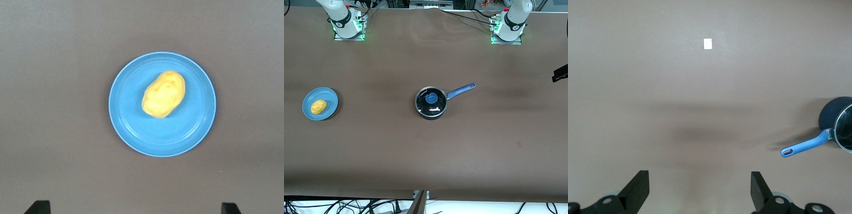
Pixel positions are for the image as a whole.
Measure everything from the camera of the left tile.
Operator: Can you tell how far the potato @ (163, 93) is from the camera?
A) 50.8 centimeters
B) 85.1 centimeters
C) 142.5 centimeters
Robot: A
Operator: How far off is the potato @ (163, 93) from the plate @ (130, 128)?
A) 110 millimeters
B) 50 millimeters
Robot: A
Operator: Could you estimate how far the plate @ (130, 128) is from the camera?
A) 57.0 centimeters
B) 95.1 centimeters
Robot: A
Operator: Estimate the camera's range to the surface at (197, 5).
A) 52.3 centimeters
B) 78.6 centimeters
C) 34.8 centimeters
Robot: A
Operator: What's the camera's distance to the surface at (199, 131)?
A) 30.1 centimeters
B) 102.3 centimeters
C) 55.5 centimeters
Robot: C
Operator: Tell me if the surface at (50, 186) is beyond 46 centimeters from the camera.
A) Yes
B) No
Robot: A
